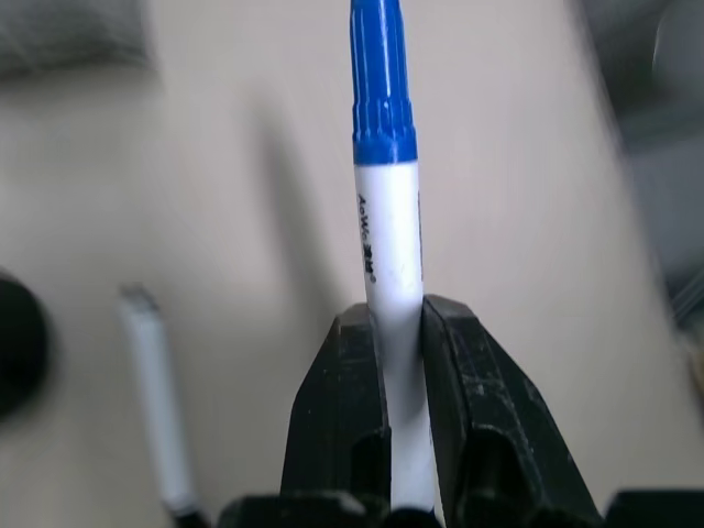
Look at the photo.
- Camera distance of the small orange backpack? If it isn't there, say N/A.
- N/A
- Judge whether the surface at (x=240, y=331) lies more than 0.08 m away from the camera.
- yes
- The surface at (x=139, y=122) from the surface at (x=495, y=295), distance?
- Best guess: 0.126 m.
